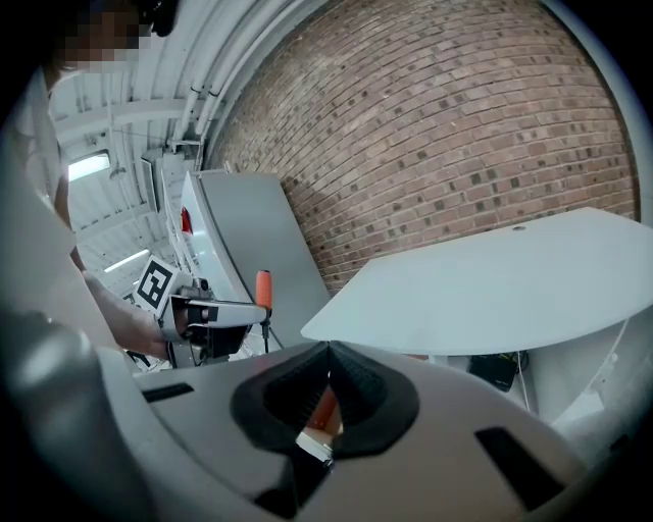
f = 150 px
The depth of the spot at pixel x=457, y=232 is 0.582 metres.
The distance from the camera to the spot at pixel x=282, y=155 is 0.927 metres.
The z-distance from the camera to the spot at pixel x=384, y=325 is 0.332 metres.
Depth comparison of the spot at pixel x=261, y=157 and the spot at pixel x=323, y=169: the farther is the spot at pixel x=261, y=157.
